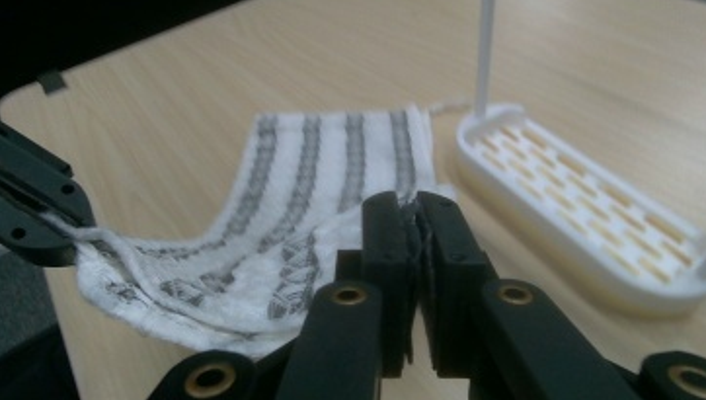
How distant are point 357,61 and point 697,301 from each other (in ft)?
1.031

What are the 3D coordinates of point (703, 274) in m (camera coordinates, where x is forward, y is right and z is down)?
(0.191, 0.163, 0.035)

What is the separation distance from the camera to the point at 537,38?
0.393m

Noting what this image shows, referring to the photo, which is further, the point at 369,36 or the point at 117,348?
the point at 369,36

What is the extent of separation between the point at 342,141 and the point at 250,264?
124 millimetres

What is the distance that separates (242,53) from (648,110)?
0.365 m

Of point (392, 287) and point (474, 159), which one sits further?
point (474, 159)

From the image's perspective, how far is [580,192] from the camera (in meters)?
0.250

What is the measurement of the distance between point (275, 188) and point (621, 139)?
246 millimetres

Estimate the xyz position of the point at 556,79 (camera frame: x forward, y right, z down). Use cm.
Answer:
(34.6, 17.0, -10.1)

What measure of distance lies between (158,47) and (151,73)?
5.3cm

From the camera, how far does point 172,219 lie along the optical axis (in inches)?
11.48

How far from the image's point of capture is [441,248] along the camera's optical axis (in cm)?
7.9

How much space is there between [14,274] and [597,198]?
53.49 inches

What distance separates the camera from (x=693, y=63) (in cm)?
34.0

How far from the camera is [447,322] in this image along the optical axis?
0.075m

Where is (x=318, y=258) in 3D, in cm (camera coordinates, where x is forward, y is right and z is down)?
(24.1, -1.9, 3.3)

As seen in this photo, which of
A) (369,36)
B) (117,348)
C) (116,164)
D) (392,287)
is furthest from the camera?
(369,36)

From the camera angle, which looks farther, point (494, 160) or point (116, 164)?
point (116, 164)

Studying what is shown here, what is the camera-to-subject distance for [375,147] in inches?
12.44

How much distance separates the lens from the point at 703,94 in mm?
314

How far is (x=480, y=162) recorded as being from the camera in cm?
26.3

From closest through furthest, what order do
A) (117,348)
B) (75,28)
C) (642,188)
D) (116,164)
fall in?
(117,348) < (642,188) < (116,164) < (75,28)
